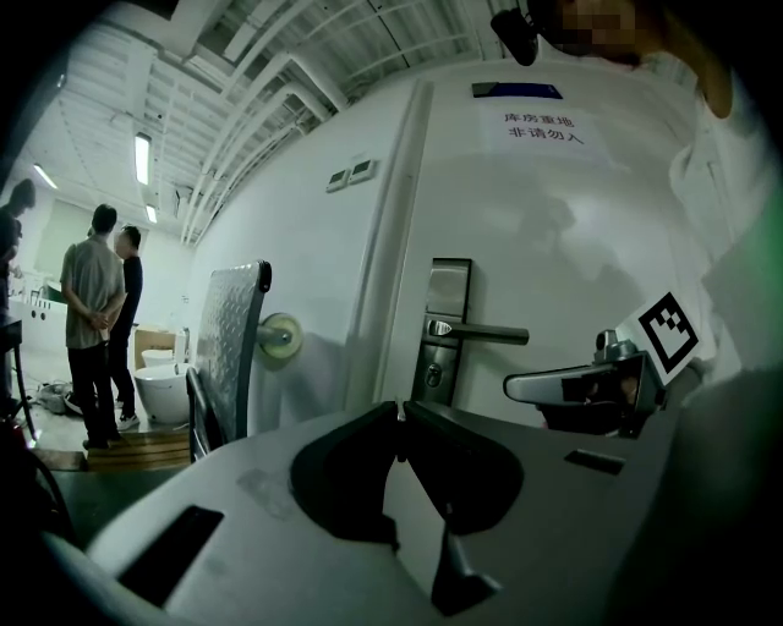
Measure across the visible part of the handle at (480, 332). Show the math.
Physical size ~ 13.0 cm
Edge pixels: (428, 327), (529, 338)
Size in pixels = sqrt((529 - 428)**2 + (338 - 327)**2) = 102 px
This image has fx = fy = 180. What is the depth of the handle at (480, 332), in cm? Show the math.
Depth = focal length * physical size / size in pixels = 180 * 13.0 / 102 = 22.9 cm
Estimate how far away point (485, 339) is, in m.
0.217
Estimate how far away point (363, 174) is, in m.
0.499
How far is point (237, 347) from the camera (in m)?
0.322
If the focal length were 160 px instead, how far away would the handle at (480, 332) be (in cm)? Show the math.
Depth = focal length * physical size / size in pixels = 160 * 13.0 / 102 = 20.4 cm
